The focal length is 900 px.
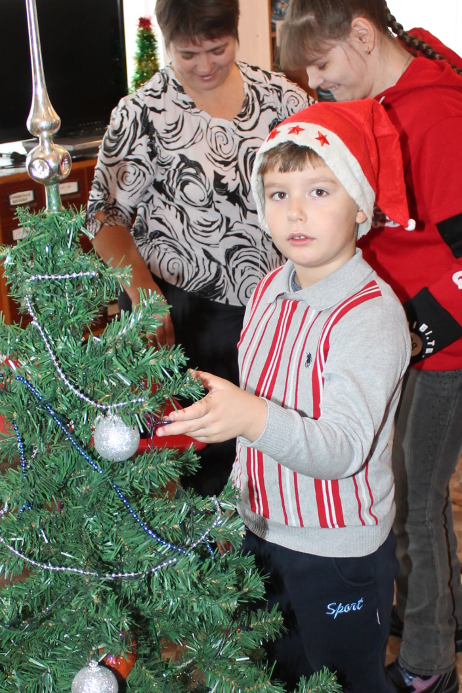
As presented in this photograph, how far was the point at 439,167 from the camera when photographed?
1.41 metres

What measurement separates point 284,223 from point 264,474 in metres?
0.33

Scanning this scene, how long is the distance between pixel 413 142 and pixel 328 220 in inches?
16.6

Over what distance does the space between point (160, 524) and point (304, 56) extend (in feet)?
2.99

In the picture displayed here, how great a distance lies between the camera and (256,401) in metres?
0.92

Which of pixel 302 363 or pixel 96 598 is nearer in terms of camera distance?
pixel 96 598

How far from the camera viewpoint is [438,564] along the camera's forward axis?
5.60 feet

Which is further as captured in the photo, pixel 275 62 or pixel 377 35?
pixel 275 62

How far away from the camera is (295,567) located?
1178 mm

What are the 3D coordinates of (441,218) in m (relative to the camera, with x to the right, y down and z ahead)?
(0.33, -0.20, 1.40)

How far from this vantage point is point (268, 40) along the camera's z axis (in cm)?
354

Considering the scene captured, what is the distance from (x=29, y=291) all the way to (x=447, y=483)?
1.06m

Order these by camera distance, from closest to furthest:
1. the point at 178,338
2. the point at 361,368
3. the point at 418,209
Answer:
the point at 361,368 → the point at 418,209 → the point at 178,338

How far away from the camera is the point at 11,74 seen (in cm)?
306

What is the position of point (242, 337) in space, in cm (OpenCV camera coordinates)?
(2, -1, 124)

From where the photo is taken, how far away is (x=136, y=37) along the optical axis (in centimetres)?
359

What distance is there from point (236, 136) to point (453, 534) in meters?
0.94

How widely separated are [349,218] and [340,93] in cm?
52

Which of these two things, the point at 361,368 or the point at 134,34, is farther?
the point at 134,34

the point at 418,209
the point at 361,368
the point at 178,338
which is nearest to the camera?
the point at 361,368

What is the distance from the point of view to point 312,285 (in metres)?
1.15

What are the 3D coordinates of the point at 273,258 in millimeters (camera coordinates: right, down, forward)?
(93, -189, 1979)

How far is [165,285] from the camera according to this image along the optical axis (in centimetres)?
205
